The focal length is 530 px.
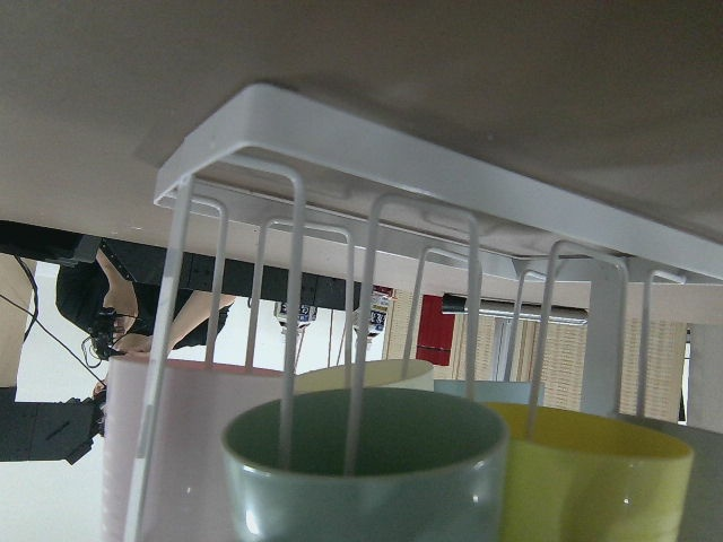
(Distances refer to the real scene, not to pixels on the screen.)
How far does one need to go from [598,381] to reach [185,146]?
0.781 ft

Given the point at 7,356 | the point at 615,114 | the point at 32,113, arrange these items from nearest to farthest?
the point at 615,114 → the point at 32,113 → the point at 7,356

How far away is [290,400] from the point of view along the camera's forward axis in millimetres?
146

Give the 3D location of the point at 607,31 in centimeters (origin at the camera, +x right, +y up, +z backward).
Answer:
(3.8, 3.8, -8.2)

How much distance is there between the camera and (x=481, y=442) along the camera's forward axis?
0.142 m

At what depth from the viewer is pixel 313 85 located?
117 millimetres

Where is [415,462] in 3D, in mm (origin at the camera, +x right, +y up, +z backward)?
(16, -56, -157)

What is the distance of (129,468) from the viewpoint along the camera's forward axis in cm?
18.5

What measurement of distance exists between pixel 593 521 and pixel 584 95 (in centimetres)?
10.8

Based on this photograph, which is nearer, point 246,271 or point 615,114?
point 615,114

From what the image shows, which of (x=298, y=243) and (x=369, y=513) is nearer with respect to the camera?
(x=369, y=513)

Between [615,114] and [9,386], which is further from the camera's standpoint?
[9,386]

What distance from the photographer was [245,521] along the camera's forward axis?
11.1cm

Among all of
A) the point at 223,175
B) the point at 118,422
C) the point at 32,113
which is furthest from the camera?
the point at 223,175

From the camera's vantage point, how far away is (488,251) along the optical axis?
0.325 m

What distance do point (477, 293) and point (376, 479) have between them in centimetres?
9.5

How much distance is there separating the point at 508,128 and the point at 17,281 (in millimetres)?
1194

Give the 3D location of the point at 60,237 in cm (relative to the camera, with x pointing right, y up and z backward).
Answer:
(-35.7, 4.3, -62.0)

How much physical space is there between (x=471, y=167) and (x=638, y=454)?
112mm

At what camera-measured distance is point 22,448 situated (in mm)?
1073

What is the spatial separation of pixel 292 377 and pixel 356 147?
0.065m

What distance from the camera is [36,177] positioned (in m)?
0.283

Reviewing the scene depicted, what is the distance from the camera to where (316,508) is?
3.98 inches
